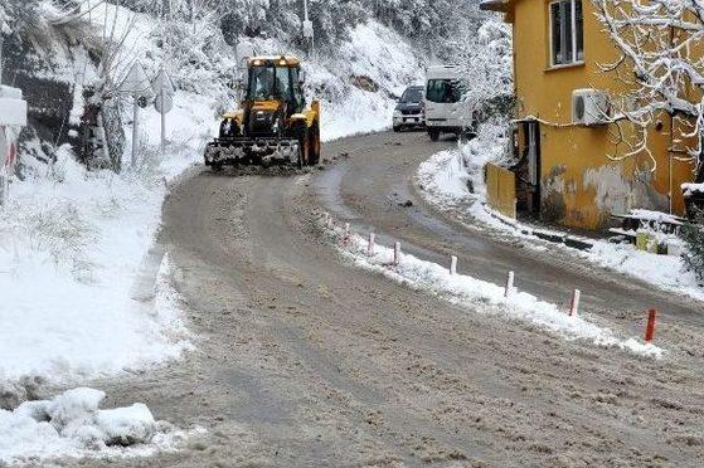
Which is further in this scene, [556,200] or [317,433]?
[556,200]

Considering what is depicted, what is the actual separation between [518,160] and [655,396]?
16004mm

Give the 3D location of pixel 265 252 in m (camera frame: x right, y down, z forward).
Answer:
(-1.36, 0.28, 16.44)

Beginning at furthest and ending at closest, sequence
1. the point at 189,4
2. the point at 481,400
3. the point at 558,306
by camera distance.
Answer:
the point at 189,4
the point at 558,306
the point at 481,400

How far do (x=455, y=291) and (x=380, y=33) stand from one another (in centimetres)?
5436

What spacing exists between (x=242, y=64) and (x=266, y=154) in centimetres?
544

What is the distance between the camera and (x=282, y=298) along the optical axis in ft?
41.4

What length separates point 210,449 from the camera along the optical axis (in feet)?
22.1

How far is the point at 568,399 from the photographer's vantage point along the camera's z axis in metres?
8.20

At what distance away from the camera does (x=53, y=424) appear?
22.6ft

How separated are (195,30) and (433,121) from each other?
11071mm

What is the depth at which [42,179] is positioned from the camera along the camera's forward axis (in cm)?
2017

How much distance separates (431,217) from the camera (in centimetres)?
2147

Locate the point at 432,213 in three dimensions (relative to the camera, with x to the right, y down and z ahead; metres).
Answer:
(1.69, -0.44, 22.06)

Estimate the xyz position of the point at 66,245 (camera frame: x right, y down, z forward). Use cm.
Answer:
(-332, 14, 1224)

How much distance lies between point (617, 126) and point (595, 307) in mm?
7832

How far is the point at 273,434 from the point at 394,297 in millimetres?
5887

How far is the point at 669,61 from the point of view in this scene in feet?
54.1

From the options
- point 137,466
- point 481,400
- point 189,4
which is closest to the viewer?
point 137,466

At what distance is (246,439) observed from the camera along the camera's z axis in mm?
7004

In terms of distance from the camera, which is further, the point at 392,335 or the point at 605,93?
the point at 605,93

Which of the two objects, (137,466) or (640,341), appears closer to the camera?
(137,466)

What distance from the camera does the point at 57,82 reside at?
78.4 feet
